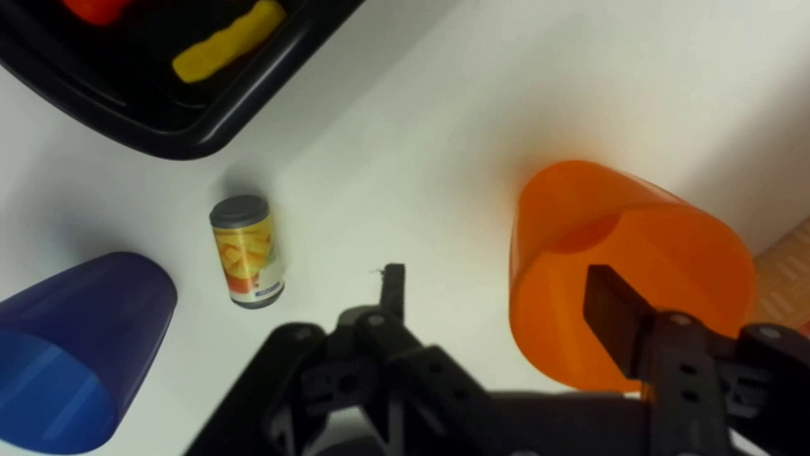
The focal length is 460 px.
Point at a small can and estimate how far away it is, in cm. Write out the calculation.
Position in the image: (247, 253)
Endpoints: (235, 195), (264, 306)
Span in the image = √((264 - 235)² + (306 - 195)²) = 115 px
True span ≈ 5.7 cm
Distance from the camera = focal length × true span / span in the image = 460 × 5.7 / 115 = 22.8 cm
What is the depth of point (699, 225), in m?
0.166
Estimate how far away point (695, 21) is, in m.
0.185
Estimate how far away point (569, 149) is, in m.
0.212
